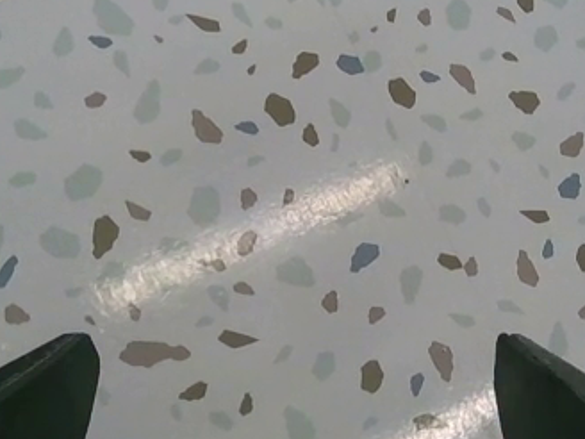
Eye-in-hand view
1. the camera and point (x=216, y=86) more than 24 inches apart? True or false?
false
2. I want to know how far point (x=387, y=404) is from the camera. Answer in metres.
~0.342 metres
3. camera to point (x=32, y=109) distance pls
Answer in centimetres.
~34.0 centimetres
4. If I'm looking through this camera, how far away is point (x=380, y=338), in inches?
~13.7 inches
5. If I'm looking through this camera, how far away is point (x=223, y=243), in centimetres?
~34.4 centimetres
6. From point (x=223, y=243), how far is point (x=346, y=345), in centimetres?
~7.9 centimetres
